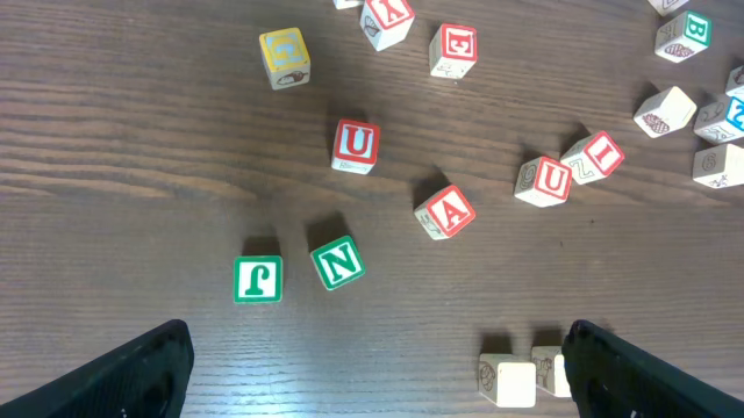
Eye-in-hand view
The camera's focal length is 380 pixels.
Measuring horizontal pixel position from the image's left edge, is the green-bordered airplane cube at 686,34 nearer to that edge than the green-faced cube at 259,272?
no
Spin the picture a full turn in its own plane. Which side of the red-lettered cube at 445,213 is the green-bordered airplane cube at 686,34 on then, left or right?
right
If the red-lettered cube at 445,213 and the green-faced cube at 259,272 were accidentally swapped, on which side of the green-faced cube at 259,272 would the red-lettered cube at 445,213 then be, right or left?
left
